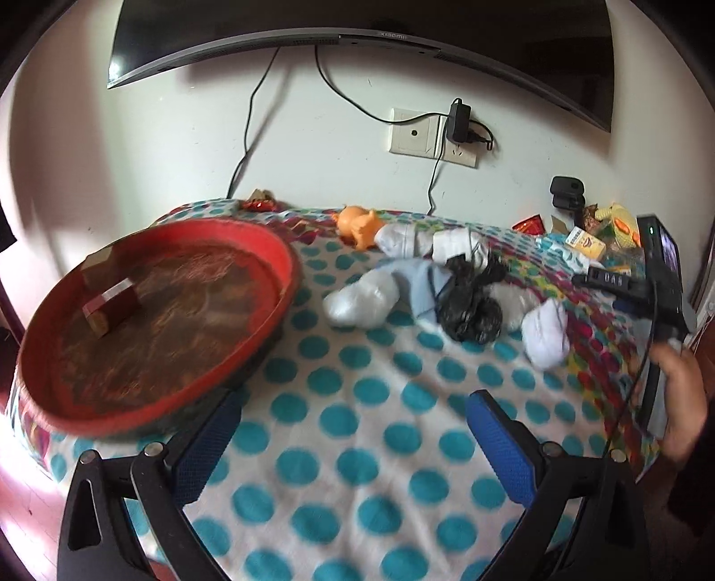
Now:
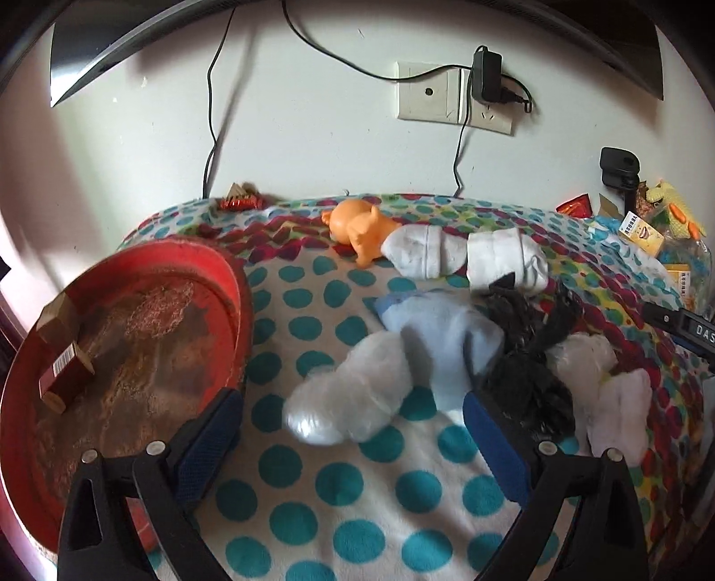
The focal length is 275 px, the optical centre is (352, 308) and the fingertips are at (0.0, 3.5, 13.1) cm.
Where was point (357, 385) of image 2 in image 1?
[368, 288]
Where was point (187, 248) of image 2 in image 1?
[230, 225]
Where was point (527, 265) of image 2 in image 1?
[473, 249]
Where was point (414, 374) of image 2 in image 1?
[400, 289]
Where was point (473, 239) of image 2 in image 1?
[438, 234]
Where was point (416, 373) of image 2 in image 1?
[401, 289]
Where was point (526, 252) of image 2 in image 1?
[473, 241]
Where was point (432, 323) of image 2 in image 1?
[409, 269]
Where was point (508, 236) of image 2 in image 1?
[462, 231]
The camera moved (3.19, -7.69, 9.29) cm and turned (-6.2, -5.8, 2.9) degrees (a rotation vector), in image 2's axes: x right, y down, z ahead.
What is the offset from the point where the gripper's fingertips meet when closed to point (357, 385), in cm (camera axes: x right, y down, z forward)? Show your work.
In image 1: (368, 288)
Lens distortion: small
Without the rotation = (368, 288) rotated by (6.2, 5.8, -2.9) degrees = (395, 256)
Shift in y = 256 - 385 = -129 px
Pixels from centre = 256 - 308 = -52 px
Depth = (focal length × move down - pixels from centre × move ahead) / shift = (275 × (-7.69) - (-52) × 9.29) / (-129) = (-2114.75 - (-483.08)) / (-129) = -1631.67 / (-129) = 12.6 cm
Right of the camera = (x - centre x) × depth / focal length = (357 - 352) × 12.6 / 275 = 0.2 cm
Down from the camera = (y - centre y) × depth / focal length = (385 - 308) × 12.6 / 275 = 3.5 cm
Offset = (right, down, depth) - fingertips = (0.2, 3.5, 12.6) - (0.0, 3.5, 13.1) = (0.2, 0.0, -0.5) cm
Would the fingertips close on that exact spot? yes
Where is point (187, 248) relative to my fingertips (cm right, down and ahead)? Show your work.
In image 1: (230, 225)
Lens distortion: too large to triangulate
Estimated depth ≈ 23.8 cm
Right of the camera ≈ -16.8 cm
Down from the camera ≈ -6.1 cm
Offset = (right, down, depth) - fingertips = (-16.8, -6.1, 23.8) - (0.0, 3.5, 13.1) = (-16.8, -9.6, 10.7) cm
Would the fingertips close on that exact spot? no
